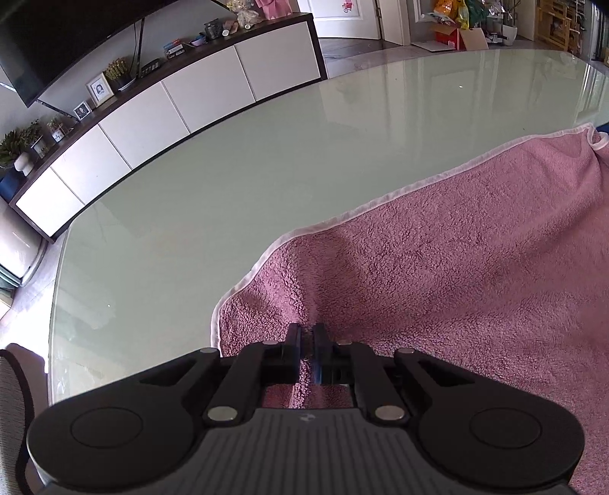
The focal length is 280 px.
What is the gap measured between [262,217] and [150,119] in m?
1.29

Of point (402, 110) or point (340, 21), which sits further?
point (340, 21)

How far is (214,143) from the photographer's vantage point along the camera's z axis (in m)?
0.30

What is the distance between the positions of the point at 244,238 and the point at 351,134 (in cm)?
14.4

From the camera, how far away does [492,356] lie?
12.0cm

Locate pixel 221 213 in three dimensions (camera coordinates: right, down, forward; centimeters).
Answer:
(-7.1, -4.3, 23.2)

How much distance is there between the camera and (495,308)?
0.453 ft

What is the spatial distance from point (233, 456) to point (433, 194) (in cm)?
20.0

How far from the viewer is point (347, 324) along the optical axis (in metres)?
0.15

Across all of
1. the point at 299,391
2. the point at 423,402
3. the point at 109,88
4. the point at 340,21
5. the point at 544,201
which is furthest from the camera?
the point at 340,21

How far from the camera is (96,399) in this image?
5.3 centimetres

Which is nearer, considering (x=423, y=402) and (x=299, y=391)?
(x=423, y=402)

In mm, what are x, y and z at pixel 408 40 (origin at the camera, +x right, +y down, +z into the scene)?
(758, -1650, 1538)

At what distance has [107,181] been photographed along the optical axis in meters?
1.20

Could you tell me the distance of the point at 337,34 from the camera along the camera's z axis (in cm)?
184.3

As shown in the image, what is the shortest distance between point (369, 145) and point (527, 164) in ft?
0.49

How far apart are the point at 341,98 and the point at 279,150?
4.48 inches

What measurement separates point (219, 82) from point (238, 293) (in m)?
1.32

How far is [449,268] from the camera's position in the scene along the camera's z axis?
0.510ft

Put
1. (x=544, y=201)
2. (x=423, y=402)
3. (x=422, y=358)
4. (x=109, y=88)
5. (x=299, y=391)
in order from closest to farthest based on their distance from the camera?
(x=423, y=402)
(x=422, y=358)
(x=299, y=391)
(x=544, y=201)
(x=109, y=88)

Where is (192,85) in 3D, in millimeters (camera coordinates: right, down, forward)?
(-521, -822, 1058)

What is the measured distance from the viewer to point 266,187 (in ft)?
0.78

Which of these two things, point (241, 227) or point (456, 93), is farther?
point (456, 93)
